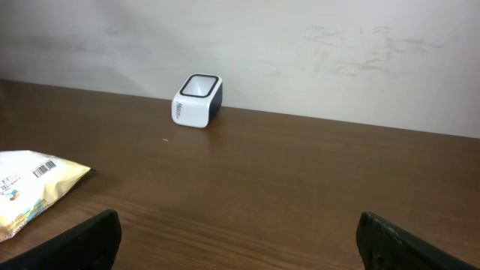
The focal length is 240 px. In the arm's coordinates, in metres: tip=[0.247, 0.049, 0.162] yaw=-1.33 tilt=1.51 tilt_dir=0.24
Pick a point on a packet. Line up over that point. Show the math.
Packet: at (39, 175)
Where the gripper would land: below the picture
Gap right in the picture ≈ -0.260 m
Gap up in the picture ≈ 0.183 m
Picture right, in the arm's axes = (cos(yaw), sin(yaw)) = (cos(-1.33), sin(-1.33)) = (0.238, -0.971)
Picture up, in the arm's axes = (-sin(yaw), cos(yaw)) = (0.971, 0.238)
Move = gap right × picture right + gap up × picture up = -0.260 × (0.238, -0.971) + 0.183 × (0.971, 0.238) = (0.116, 0.296) m
Goal = tip + move = (0.247, 0.049) + (0.116, 0.296) = (0.363, 0.345) m
Distance to move = √(0.116² + 0.296²) = 0.318 m
Lined up to begin with (within 0.02 m)? 0.318 ≥ 0.02, so no
